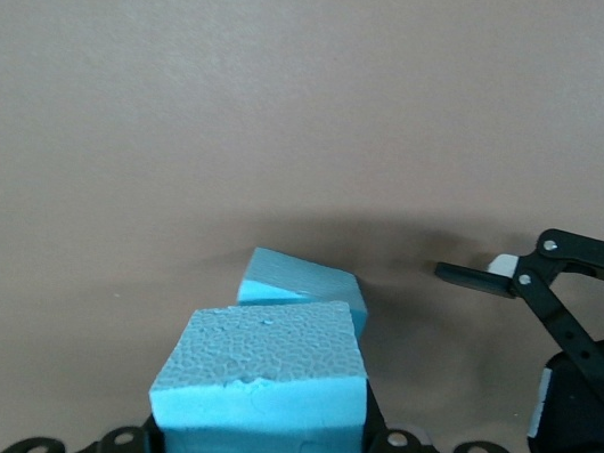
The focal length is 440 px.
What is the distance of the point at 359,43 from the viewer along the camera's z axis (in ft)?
0.76

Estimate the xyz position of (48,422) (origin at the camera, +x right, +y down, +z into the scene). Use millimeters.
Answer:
(-160, 124, 274)

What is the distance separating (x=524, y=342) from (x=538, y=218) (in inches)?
3.05

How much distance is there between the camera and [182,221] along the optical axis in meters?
0.25

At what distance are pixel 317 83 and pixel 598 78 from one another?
0.500ft

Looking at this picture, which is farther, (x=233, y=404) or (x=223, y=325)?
(x=223, y=325)

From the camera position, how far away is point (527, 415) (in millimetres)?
279

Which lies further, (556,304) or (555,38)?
(555,38)

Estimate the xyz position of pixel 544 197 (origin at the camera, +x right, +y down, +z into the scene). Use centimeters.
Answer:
(13.8, -1.6, 25.1)

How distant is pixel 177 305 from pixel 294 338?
0.14 metres

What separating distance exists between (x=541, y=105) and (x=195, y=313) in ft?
0.69

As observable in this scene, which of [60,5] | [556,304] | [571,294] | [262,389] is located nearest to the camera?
[262,389]

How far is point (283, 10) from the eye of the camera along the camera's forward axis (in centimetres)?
22.8

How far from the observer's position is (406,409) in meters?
0.28

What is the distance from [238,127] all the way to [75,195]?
0.10m

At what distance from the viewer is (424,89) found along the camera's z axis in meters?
0.24

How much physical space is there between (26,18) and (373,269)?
0.749ft

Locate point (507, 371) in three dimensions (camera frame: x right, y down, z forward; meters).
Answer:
(0.128, 0.090, 0.273)

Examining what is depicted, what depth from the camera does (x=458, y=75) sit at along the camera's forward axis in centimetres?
23.6

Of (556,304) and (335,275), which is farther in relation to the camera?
(335,275)

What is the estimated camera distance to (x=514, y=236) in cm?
25.5

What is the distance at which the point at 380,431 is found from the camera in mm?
117

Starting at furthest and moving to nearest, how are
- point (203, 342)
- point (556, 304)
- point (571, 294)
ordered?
point (571, 294)
point (556, 304)
point (203, 342)
